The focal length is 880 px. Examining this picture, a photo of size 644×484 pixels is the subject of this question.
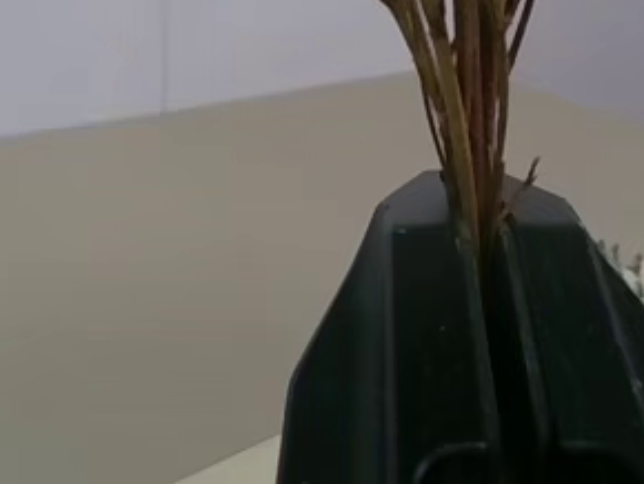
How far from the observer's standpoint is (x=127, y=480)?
1.193ft

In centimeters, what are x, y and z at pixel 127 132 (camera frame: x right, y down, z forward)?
(-15.9, -9.1, 72.0)

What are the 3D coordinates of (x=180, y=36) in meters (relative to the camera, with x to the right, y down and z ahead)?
(-0.113, -0.165, 0.695)

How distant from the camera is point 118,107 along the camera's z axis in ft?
2.259

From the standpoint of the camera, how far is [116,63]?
671mm

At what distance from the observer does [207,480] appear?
36.6 cm

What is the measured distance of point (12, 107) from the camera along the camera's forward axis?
634 millimetres

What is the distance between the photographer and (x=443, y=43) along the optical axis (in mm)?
69

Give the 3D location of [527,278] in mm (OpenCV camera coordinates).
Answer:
(17, 3, 72)

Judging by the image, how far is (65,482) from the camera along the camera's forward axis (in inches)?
14.18

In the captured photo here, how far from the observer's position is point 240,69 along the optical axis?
2.432ft

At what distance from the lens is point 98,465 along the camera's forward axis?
0.370 meters
